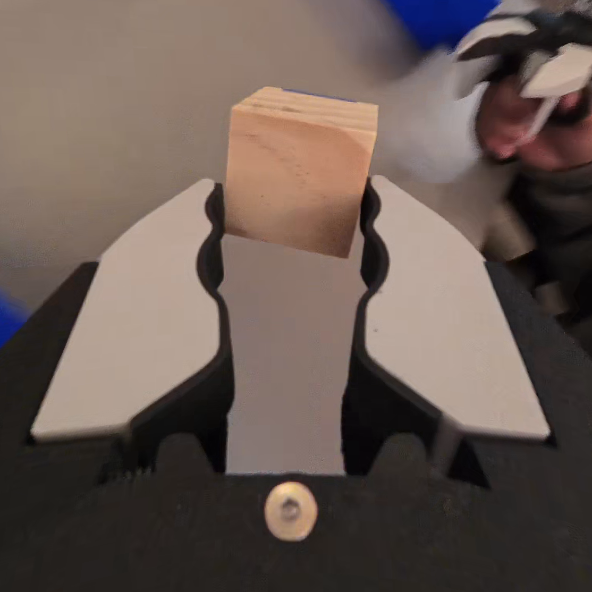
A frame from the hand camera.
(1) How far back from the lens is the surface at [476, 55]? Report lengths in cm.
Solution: 28.2 cm.
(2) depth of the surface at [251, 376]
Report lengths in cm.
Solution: 30.0 cm.
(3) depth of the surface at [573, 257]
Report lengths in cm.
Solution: 51.6 cm.
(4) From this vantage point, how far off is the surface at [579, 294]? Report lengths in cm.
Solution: 53.5 cm.
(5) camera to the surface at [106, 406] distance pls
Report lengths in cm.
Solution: 6.9 cm.
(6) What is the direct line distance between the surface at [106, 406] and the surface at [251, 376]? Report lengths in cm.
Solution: 23.4 cm.
